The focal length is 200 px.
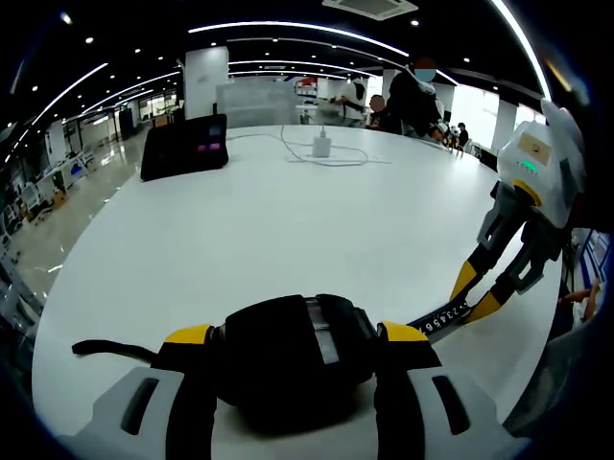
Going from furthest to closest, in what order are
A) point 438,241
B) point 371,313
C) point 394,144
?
point 394,144 > point 438,241 > point 371,313

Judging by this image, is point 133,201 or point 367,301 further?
point 133,201

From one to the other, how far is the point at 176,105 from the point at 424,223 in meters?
5.99

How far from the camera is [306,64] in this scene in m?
4.84

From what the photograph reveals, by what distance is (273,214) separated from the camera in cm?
29.6

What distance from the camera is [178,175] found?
41.4cm

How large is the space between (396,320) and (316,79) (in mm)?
6781

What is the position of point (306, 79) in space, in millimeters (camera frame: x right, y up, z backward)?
(131, 4695, -4927)

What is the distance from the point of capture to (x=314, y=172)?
0.44m

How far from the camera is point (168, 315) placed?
15.3 centimetres

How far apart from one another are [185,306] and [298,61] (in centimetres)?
700.8

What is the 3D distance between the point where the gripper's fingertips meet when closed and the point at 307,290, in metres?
0.08

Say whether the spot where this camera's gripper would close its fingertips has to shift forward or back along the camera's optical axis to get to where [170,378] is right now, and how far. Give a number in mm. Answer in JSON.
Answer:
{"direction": "back", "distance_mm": 68}

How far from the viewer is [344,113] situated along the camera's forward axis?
252.1 cm

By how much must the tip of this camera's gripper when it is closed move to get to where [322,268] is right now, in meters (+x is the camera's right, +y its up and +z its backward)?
(0.019, 0.019, -0.102)

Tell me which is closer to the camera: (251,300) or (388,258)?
(251,300)

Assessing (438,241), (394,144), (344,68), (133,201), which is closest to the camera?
(438,241)

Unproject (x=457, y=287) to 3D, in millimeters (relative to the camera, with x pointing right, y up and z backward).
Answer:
(163, -58, -162)

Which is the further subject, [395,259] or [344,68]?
[344,68]

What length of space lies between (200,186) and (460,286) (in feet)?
1.47

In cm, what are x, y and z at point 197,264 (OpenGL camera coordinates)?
(-12.0, -3.8, -20.8)

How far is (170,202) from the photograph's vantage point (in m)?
0.31

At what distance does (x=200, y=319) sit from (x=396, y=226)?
284 mm

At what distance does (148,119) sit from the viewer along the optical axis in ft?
11.86

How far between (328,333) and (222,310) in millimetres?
134

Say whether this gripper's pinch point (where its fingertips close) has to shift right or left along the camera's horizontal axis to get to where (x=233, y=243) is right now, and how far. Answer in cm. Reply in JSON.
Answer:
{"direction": "left", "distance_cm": 8.8}

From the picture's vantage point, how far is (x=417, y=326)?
14.0 cm
